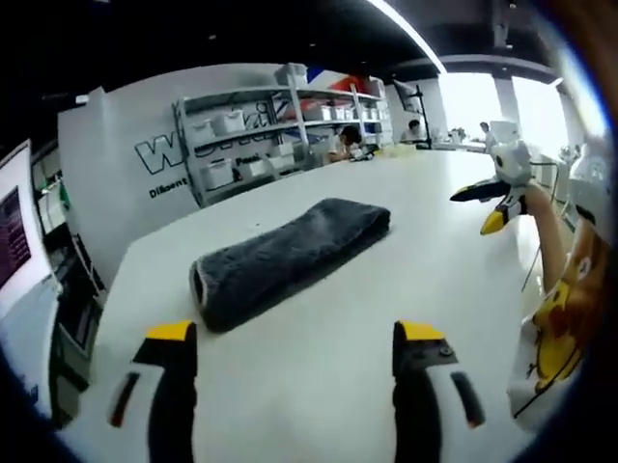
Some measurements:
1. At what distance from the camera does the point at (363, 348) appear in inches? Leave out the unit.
6.7
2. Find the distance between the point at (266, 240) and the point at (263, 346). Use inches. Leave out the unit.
7.7
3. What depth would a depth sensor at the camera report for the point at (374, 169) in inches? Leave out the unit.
40.8
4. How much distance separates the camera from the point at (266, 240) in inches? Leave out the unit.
13.9
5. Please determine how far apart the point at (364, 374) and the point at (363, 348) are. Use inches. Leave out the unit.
1.2
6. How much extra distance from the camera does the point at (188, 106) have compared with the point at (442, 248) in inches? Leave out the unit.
64.5
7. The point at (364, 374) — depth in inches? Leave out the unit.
5.7
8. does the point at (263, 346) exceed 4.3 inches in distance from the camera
Yes.
